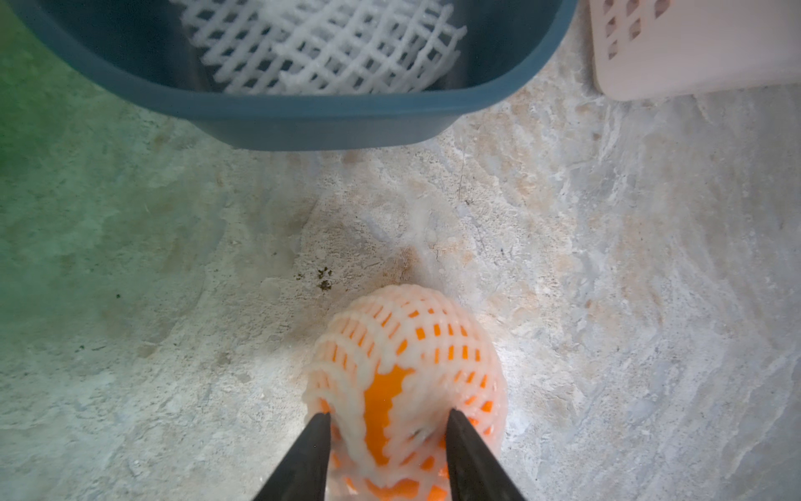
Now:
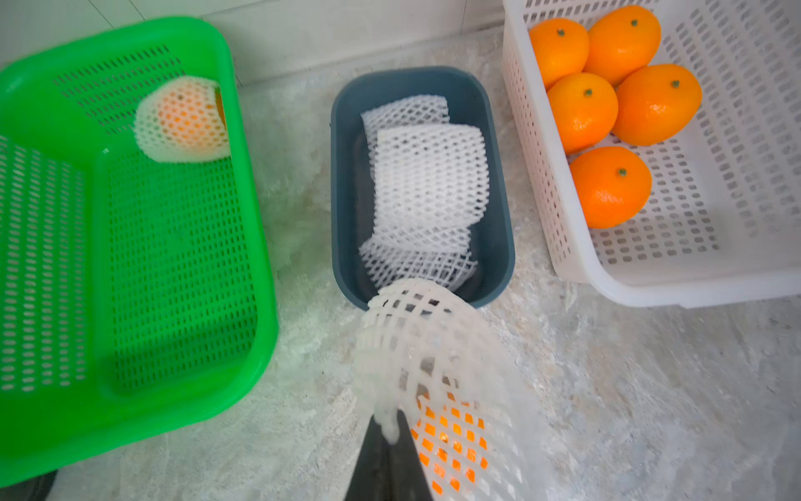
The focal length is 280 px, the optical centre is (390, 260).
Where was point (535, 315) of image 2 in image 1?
[551, 169]
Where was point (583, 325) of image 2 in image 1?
[620, 186]
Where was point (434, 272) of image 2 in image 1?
[361, 37]
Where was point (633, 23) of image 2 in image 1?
out of view
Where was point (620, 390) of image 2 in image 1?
[653, 288]
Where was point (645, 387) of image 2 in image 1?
[685, 281]
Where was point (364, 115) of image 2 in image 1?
out of view
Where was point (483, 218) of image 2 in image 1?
out of view
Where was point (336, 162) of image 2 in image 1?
out of view
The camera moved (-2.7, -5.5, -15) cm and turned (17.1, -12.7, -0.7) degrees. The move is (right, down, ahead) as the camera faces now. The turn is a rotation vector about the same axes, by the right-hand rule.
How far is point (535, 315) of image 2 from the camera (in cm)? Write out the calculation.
Match in image 1: (551, 169)
Lens distortion: small
Corrected for the turn = (551, 169) rotated by (-17.1, 12.7, 0.7) degrees = (636, 251)
Shift in x = 636 - 535 = 101 px
Pixels from centre = 636 - 390 = 246 px
Depth = (focal length · move right - pixels from centre · move ahead) / shift = (280 · (-2.7) - 246 · (-15)) / 101 = (-756 - (-3690)) / 101 = 2934 / 101 = 29.0 cm
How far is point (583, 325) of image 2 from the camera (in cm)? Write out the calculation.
Match in image 1: (620, 186)
Lens distortion: small
Corrected for the turn = (620, 186) rotated by (-17.1, 12.7, 0.7) degrees = (737, 268)
Shift in x = 737 - 583 = 154 px
Pixels from centre = 737 - 390 = 347 px
Depth = (focal length · move right - pixels from centre · move ahead) / shift = (280 · (-2.7) - 347 · (-15)) / 154 = (-756 - (-5205)) / 154 = 4449 / 154 = 28.9 cm
